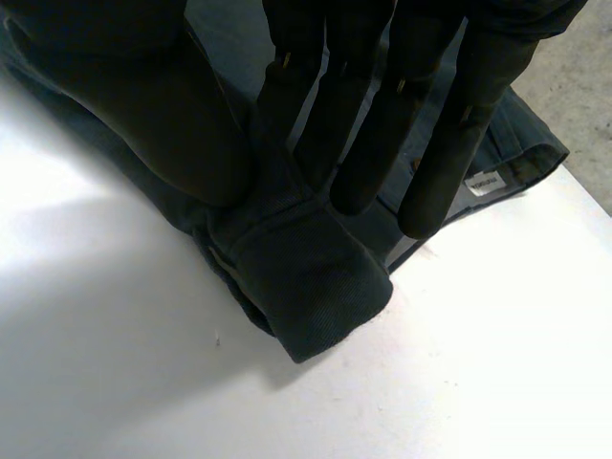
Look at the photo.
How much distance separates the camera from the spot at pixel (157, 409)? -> Estimated at 10.6 cm.
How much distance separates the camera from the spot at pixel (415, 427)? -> Estimated at 14.5 cm.
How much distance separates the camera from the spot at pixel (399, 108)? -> Estimated at 12.8 cm.
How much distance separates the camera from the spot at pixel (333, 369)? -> Estimated at 14.0 cm.
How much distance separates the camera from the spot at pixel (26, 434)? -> Estimated at 9.2 cm.
